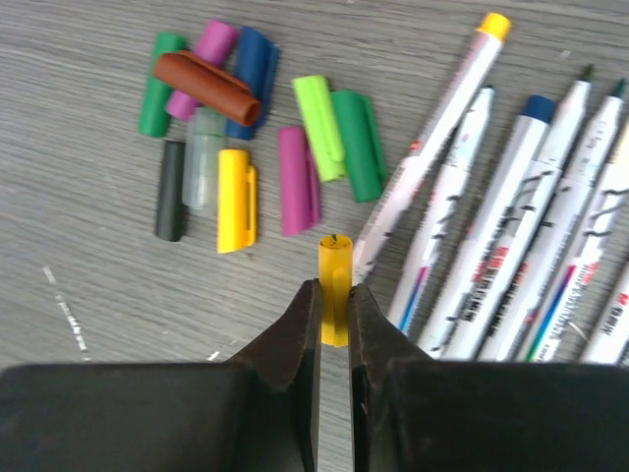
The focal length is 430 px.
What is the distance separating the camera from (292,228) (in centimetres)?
16.5

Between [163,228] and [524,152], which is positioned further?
[163,228]

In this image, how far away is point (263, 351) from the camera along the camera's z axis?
0.085 metres

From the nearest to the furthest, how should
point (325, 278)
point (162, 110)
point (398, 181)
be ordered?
point (325, 278)
point (398, 181)
point (162, 110)

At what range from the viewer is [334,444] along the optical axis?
0.180 metres

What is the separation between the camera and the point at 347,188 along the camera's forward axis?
167mm

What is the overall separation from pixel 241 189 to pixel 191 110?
0.127 feet

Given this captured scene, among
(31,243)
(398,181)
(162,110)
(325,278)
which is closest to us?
(325,278)

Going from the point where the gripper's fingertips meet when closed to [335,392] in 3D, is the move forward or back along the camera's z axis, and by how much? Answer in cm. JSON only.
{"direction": "forward", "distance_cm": 2.8}

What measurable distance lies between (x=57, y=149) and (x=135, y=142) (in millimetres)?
43

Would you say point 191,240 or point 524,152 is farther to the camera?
point 191,240

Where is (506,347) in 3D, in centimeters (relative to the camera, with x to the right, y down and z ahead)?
(6.9, 4.0, 14.7)

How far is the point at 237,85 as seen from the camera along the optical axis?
6.28 inches

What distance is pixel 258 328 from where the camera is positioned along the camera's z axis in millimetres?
185

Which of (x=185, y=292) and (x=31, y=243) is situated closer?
(x=185, y=292)

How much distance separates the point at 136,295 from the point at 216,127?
0.088 metres

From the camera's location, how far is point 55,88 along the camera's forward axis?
0.667 ft

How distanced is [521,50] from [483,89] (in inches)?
0.79

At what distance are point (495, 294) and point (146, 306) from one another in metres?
0.152

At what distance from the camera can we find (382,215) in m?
0.155

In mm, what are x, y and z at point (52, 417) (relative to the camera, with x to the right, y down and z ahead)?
(-20, 14, 33)

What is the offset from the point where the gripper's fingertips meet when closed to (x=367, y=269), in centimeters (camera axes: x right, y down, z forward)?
(1.3, -0.7, 1.3)

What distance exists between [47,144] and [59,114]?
0.051ft

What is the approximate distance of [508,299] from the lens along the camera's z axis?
0.146m

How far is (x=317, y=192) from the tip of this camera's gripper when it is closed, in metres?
0.042

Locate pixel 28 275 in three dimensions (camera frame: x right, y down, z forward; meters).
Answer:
(-0.142, 0.020, 0.220)

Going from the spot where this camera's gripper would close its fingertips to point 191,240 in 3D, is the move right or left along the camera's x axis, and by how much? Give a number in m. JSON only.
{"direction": "left", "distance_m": 0.061}
